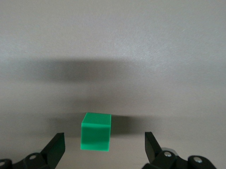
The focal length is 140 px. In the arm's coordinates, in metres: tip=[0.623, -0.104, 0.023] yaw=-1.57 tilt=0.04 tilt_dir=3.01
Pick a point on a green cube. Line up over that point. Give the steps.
Green cube: at (96, 131)
Spot straight below the gripper: (104, 134)
Offset right in the image: about -0.009 m
Offset up in the image: about 0.006 m
Image right, in the arm's axes = (cos(yaw), sin(yaw)) = (cos(-1.57), sin(-1.57)) = (0.001, -1.000)
Image up, in the arm's axes = (-sin(yaw), cos(yaw)) = (1.000, 0.001)
Move = offset right * image right + offset up * image up = -0.009 * (0.001, -1.000) + 0.006 * (1.000, 0.001) = (0.006, 0.009) m
Goal = tip + move = (0.623, -0.104) + (0.006, 0.009) = (0.629, -0.095) m
Length of the move = sqrt(0.006^2 + 0.009^2) = 0.011 m
Lined up before moving (within 0.02 m)? 0.011 < 0.02, so yes
